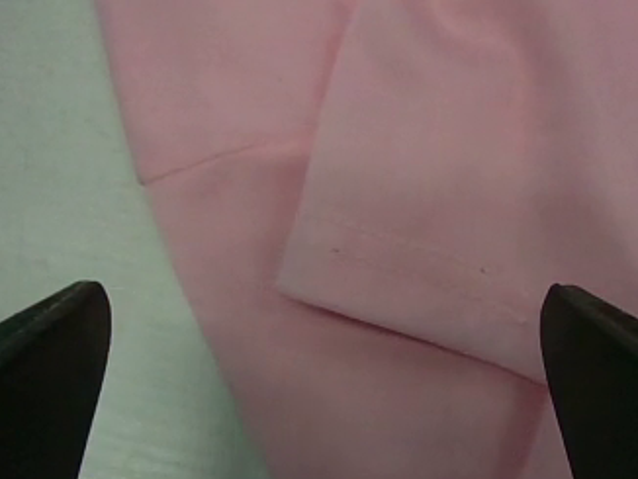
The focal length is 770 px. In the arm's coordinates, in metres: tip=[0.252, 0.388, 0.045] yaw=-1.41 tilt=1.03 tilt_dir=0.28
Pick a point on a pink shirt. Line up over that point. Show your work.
Pink shirt: at (623, 0)
Going straight down, the gripper lands at: (339, 294)
Error right in the image ≈ 0.068 m
Error up in the image ≈ 0.071 m
Image right, in the arm's axes = (cos(yaw), sin(yaw)) = (cos(-1.41), sin(-1.41)) = (0.160, -0.987)
Image up, in the arm's axes = (-sin(yaw), cos(yaw)) = (0.987, 0.160)
Move = error right × image right + error up × image up = 0.068 × (0.160, -0.987) + 0.071 × (0.987, 0.160) = (0.081, -0.056) m
Target = tip + move = (0.252, 0.388) + (0.081, -0.056) = (0.333, 0.332) m
Distance to move = √(0.081² + (-0.056)²) = 0.098 m
Lined up before moving (within 0.02 m)? 0.098 ≥ 0.02, so no
